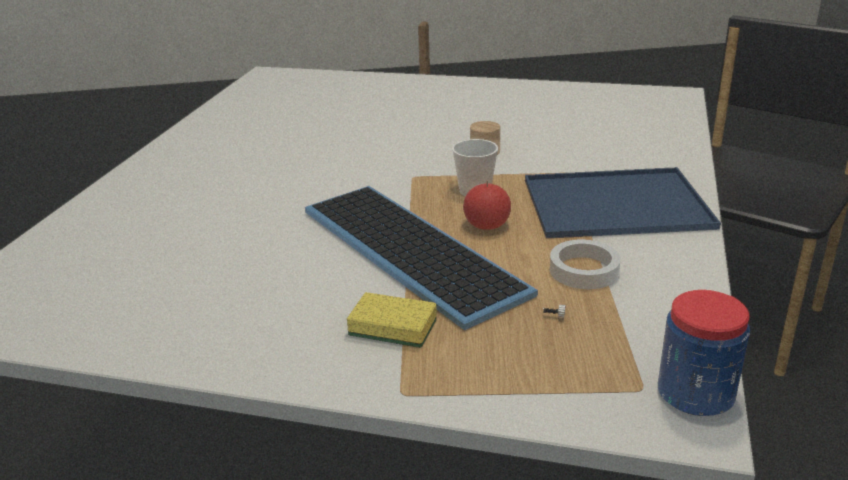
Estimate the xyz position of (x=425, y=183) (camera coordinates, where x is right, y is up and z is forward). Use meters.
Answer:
(0.003, 0.102, 1.461)

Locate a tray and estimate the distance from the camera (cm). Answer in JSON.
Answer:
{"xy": [618, 203], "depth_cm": 136.2}

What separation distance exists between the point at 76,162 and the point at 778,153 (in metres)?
3.136

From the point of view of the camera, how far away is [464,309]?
3.538 ft

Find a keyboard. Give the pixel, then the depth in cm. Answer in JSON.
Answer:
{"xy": [422, 257], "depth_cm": 120.0}

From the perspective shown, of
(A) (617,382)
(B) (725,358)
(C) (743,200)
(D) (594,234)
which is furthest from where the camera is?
(C) (743,200)

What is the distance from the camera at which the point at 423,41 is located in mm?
3996

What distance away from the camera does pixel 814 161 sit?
344.1 centimetres

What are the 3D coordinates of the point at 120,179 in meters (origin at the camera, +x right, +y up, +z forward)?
(-0.572, 0.114, 1.523)

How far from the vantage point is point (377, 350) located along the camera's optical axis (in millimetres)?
1037

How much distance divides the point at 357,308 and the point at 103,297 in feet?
1.271

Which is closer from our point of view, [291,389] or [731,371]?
[731,371]

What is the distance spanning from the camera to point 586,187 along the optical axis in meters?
1.419

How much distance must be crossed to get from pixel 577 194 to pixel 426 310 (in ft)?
1.507

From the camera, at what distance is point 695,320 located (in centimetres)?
86.7

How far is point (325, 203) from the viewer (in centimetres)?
136.6

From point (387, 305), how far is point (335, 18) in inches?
149.53

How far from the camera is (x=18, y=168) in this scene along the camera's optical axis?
143.76 inches

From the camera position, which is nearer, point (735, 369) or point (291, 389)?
point (735, 369)
